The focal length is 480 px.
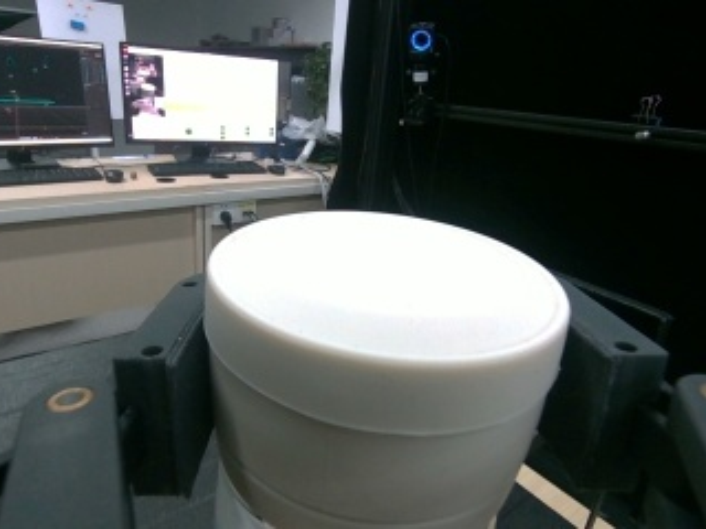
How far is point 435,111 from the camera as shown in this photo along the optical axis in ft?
4.259

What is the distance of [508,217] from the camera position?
124.3cm

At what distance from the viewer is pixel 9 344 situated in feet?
5.530

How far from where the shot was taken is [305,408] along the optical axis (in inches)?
2.45

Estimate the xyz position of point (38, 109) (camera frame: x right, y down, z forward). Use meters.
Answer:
(-1.001, -0.495, 1.455)

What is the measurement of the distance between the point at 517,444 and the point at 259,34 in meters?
5.027

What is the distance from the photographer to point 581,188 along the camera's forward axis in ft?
3.599

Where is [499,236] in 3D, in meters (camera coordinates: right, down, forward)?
(0.382, -0.072, 1.275)

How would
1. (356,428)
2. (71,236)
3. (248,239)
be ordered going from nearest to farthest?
(356,428), (248,239), (71,236)

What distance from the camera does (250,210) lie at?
5.166 ft

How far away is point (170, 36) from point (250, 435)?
491.4 cm

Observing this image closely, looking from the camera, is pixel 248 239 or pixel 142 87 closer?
pixel 248 239

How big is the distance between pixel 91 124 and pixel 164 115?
240mm

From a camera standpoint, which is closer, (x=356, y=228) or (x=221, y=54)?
(x=356, y=228)

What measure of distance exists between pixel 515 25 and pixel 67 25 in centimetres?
362.1

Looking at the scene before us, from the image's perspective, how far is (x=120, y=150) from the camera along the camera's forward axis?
5.623 feet

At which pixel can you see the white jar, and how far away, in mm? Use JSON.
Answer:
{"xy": [380, 364], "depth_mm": 59}

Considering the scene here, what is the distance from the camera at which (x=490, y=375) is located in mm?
62
